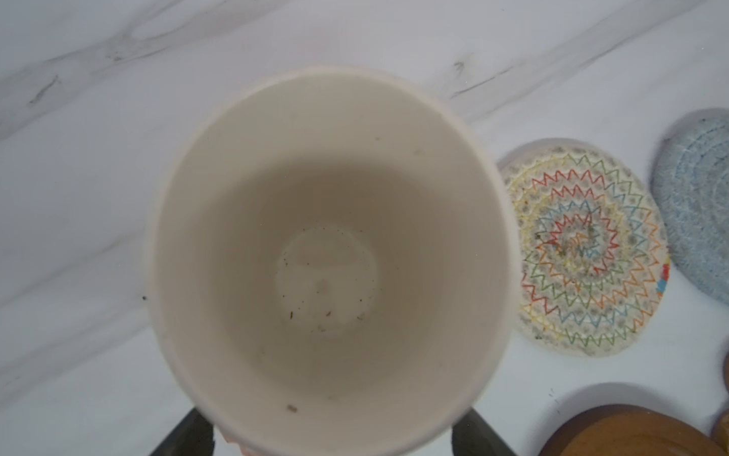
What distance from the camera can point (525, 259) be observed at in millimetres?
191

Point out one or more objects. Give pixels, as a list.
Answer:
- light green cup (325, 264)

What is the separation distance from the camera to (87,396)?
0.151m

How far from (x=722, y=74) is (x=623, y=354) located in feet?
0.575

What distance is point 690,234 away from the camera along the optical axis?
0.663 feet

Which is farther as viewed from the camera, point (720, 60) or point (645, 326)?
point (720, 60)

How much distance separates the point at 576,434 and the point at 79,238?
0.861ft

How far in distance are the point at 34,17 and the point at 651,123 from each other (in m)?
0.364

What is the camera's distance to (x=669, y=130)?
21.9 cm

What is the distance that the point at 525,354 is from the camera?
0.184 meters

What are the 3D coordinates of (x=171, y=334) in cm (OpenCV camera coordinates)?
(-4.0, 2.1, 6.7)

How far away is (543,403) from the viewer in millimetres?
181

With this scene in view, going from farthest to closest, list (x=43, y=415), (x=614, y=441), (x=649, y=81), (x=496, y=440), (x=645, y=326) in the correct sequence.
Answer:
(x=649, y=81), (x=645, y=326), (x=614, y=441), (x=43, y=415), (x=496, y=440)

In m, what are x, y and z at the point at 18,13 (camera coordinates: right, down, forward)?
(-0.199, -0.115, 0.179)

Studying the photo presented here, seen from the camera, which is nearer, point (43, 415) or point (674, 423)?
point (43, 415)

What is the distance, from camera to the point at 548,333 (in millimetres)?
181

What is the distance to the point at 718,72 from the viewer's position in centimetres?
23.1

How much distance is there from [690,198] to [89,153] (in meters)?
0.330
